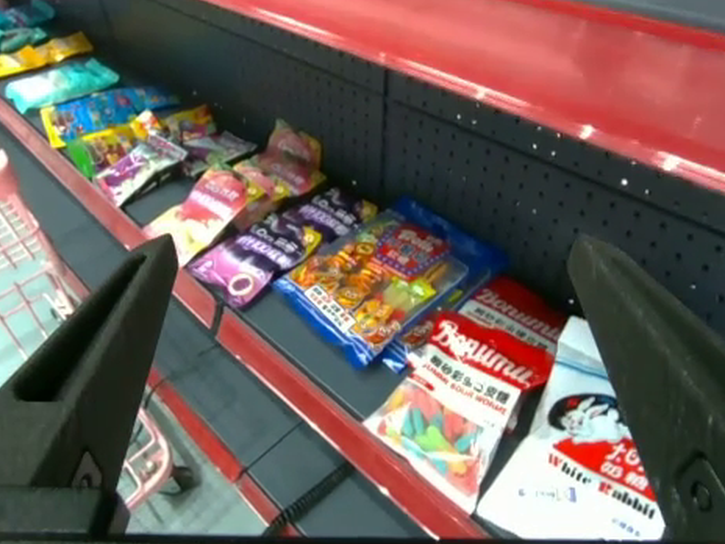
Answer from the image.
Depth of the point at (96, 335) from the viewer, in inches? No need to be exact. From the lens, the point at (96, 335) is about 4in away.
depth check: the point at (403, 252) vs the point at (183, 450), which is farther From the camera's viewpoint, the farther of the point at (403, 252) and the point at (183, 450) is the point at (183, 450).
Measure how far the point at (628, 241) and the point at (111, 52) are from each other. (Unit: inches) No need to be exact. The Euclidean distance from the point at (628, 241) to the point at (111, 52) measures 46in.
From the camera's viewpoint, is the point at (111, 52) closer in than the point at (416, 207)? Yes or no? No
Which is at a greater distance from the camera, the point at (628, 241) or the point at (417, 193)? Between the point at (628, 241) and the point at (417, 193), the object deeper in the scene is the point at (417, 193).
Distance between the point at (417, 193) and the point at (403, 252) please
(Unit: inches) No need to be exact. The real-world distance between the point at (417, 193) and the point at (403, 252) is approximately 4in.
